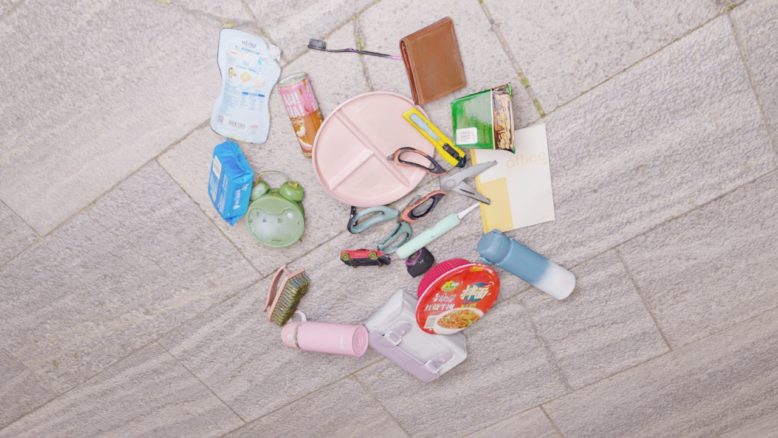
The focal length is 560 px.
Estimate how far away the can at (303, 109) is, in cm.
100.2
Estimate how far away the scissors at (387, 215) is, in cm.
109.4
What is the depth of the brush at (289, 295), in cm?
120.5
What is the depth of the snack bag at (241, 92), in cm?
99.1
